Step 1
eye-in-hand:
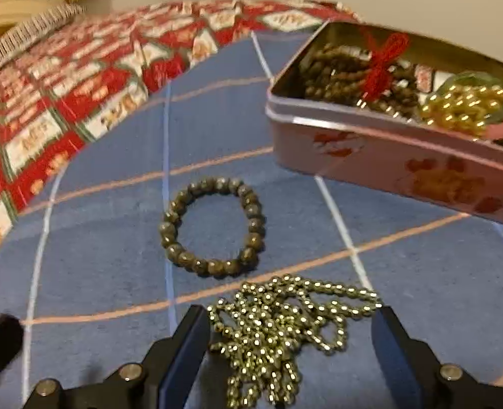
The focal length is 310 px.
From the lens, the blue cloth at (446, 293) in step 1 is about 118 millimeters away.
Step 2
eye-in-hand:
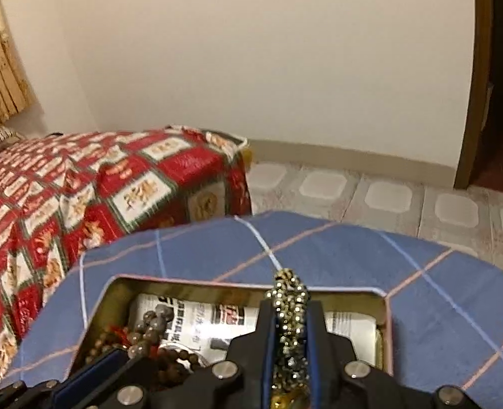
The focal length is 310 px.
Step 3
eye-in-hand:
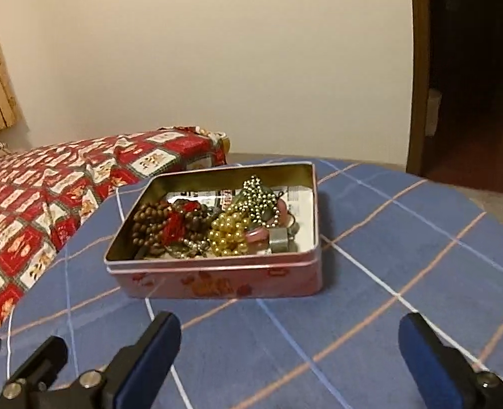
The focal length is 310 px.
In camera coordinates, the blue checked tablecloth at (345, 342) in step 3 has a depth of 203 millimeters.
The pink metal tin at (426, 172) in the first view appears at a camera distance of 140 millimeters.
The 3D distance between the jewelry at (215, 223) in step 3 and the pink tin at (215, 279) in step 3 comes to 82 millimeters.
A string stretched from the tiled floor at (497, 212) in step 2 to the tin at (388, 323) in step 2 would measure 1249 millimeters.
